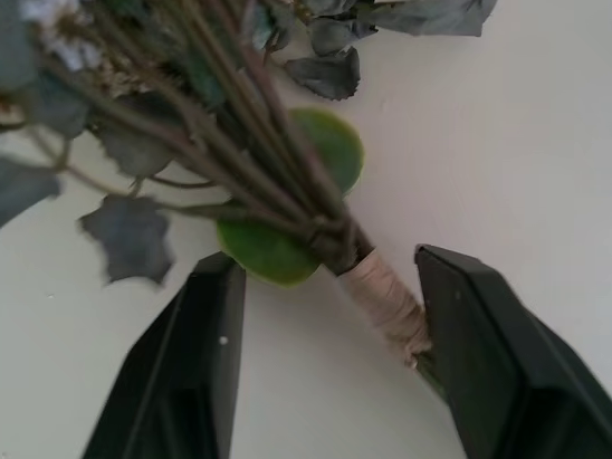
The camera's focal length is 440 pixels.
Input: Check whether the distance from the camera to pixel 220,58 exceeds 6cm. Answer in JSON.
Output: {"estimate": true}
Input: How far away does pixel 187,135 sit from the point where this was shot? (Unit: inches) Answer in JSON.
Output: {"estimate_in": 4.3}
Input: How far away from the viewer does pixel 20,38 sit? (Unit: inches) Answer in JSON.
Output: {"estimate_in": 3.7}
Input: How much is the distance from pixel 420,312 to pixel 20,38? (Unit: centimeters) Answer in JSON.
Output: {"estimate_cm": 11.0}
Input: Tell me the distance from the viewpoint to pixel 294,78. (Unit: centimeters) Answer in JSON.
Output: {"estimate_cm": 13.1}
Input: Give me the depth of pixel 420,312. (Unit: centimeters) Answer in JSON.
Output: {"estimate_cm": 10.5}
